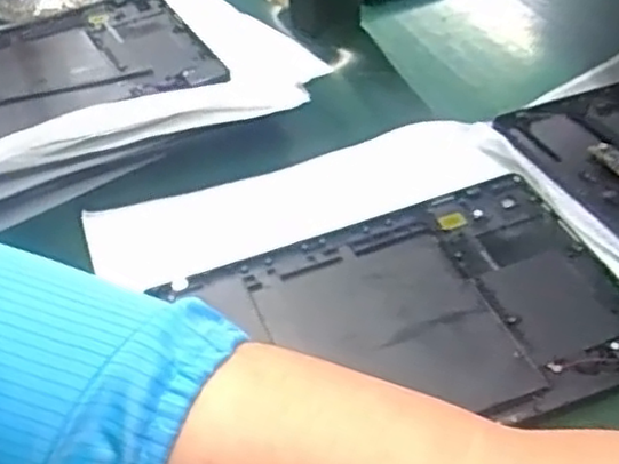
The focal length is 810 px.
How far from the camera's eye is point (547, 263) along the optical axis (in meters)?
0.448

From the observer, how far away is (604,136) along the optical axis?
1.842 feet

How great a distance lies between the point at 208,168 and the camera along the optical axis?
51.8 centimetres

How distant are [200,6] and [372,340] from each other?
13.06 inches

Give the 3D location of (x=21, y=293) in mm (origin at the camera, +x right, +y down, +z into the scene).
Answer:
(-124, 26, 342)

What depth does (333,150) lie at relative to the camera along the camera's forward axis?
0.542 meters

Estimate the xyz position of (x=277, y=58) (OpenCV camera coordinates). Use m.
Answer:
(-0.023, -0.120, 0.565)

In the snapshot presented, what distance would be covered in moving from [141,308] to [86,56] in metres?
0.302

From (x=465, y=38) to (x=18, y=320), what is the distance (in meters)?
0.461

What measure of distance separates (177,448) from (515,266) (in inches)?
8.87

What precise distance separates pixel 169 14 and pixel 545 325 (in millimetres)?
373

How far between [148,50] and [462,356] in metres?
0.324

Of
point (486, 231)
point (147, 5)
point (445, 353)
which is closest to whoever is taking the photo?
point (445, 353)

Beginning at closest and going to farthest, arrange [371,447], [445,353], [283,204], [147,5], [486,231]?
[371,447], [445,353], [486,231], [283,204], [147,5]

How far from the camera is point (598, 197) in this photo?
1.667 feet

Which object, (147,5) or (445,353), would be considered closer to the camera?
(445,353)

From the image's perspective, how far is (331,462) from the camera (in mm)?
291

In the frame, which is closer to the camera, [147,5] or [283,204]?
[283,204]

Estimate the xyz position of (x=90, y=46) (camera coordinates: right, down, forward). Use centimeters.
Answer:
(-16.1, -13.7, 59.3)

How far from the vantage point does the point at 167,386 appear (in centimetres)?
31.0

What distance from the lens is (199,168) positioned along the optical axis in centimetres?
51.6

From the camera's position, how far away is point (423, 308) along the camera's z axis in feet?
1.404

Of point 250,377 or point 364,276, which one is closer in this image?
point 250,377
